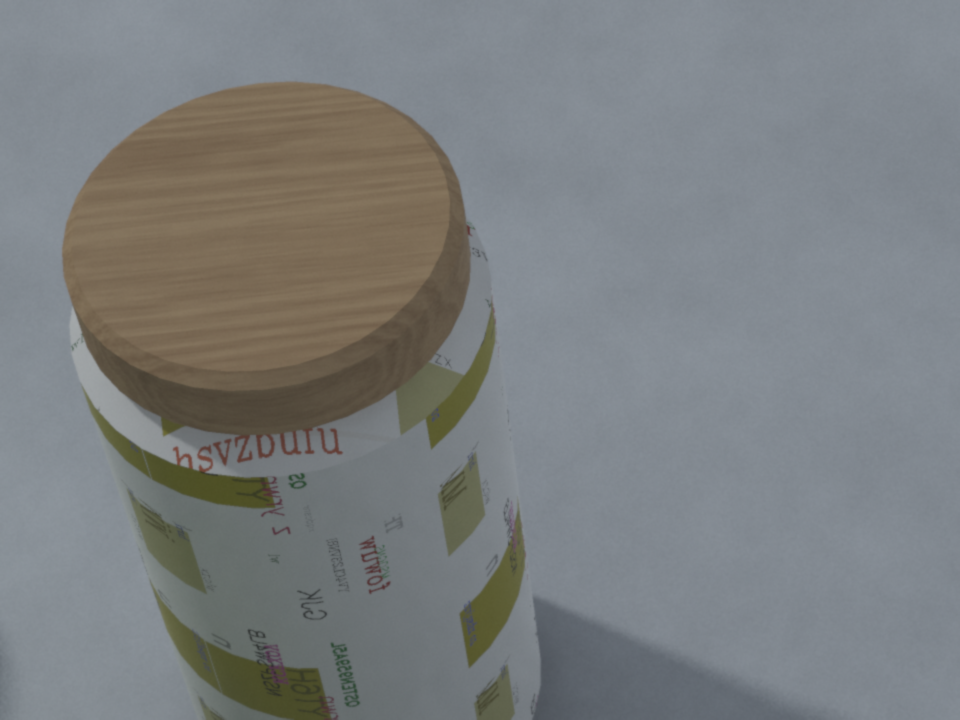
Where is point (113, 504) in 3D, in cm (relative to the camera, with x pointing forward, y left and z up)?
(52.7, 7.6, -3.0)

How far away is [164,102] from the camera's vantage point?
1.959 ft

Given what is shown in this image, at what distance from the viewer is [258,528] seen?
389 mm

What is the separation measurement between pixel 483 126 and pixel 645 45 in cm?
4.5

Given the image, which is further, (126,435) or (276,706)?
(276,706)

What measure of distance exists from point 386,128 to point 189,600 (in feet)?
0.285

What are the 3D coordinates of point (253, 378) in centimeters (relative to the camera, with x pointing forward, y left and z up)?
(36.5, 3.3, -0.3)

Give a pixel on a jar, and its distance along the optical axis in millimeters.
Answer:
(306,409), 370 millimeters

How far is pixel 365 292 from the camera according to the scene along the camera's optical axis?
37.2 cm

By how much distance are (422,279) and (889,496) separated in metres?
0.171

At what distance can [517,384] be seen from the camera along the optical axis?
0.537m

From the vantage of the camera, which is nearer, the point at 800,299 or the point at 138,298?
the point at 138,298

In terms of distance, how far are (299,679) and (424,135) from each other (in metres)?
0.097

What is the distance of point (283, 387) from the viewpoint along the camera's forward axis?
36.5cm

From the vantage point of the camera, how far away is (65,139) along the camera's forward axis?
59.3cm

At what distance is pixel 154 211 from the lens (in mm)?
385

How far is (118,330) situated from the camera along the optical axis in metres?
0.372
